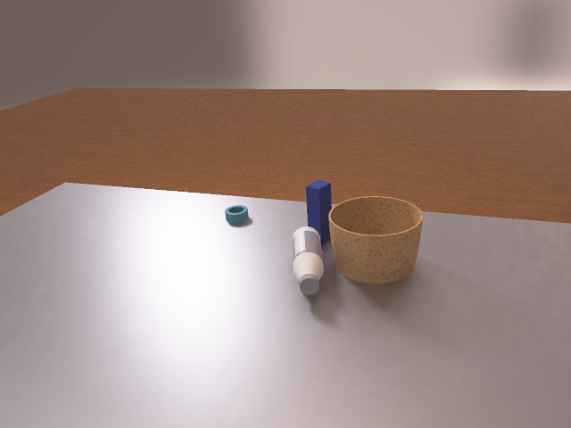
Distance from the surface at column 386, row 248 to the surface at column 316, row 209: 0.178 m
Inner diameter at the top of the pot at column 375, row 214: 0.145 m
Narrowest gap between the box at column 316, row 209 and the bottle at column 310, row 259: 0.015 m
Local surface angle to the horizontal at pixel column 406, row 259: 83 deg
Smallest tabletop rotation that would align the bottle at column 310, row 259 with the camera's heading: 2 deg
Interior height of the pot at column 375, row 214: 0.088 m
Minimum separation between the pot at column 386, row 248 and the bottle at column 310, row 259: 0.019 m
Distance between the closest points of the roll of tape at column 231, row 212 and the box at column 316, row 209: 0.168 m
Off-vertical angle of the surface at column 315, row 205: 0 deg
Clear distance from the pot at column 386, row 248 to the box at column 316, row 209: 0.034 m
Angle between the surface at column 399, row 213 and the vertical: 3 deg
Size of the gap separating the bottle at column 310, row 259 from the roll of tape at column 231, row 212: 0.172 m
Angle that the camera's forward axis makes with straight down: 65 deg
